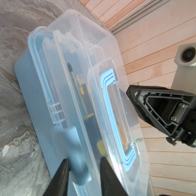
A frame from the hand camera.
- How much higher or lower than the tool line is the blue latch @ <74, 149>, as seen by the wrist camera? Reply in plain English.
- Moving 9 millimeters up aligns it.
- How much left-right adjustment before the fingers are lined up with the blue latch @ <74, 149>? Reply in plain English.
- Should be 7 millimeters to the left.
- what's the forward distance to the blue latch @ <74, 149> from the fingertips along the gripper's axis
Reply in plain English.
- Something like 7 millimeters.
